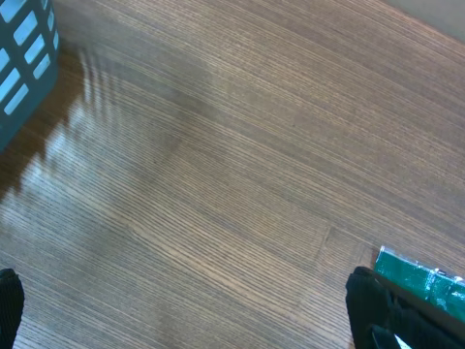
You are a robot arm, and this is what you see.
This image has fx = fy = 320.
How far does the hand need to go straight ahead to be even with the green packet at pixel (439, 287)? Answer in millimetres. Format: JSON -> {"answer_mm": 145}
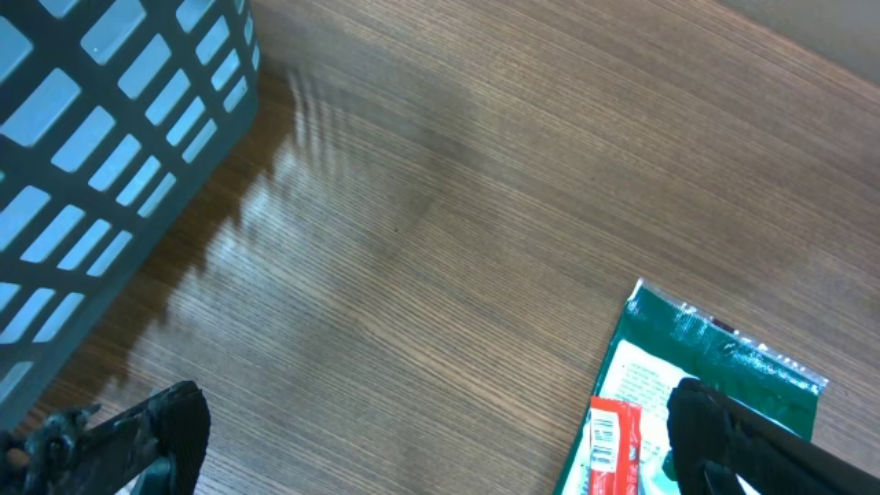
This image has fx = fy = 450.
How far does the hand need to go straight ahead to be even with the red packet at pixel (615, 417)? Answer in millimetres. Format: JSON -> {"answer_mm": 132}
